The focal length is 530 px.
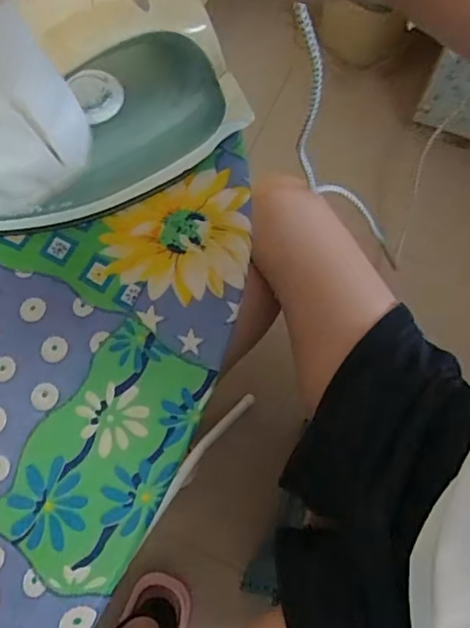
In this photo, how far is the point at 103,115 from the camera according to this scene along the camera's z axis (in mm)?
358

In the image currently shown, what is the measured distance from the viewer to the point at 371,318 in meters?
0.686

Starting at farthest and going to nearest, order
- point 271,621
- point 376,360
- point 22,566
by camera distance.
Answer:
point 376,360, point 271,621, point 22,566

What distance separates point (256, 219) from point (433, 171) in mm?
521

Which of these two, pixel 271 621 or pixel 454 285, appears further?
pixel 454 285

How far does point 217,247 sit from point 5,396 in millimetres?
183

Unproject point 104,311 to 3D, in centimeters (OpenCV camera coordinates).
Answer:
(-9.5, -0.2, 37.9)

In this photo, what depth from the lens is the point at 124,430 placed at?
13.80 inches

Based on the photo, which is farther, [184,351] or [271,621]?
[271,621]

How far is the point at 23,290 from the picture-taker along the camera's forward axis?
15.11 inches

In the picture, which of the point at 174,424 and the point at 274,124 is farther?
the point at 274,124

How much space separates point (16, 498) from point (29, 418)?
1.97 inches

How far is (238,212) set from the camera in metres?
0.408

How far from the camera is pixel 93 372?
364 millimetres

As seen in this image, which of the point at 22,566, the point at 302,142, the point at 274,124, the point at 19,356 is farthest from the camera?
the point at 274,124

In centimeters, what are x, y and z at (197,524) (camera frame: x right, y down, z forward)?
(-6.3, 33.1, 84.9)

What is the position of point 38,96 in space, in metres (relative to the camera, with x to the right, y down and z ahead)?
(-0.107, -0.118, 0.279)

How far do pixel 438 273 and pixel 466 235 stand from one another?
8.7 cm

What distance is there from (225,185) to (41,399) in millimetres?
210

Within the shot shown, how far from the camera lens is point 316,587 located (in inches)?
21.64

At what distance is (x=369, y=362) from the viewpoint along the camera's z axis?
0.589 metres

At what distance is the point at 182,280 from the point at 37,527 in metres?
0.188

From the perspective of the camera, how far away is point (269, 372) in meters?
0.871
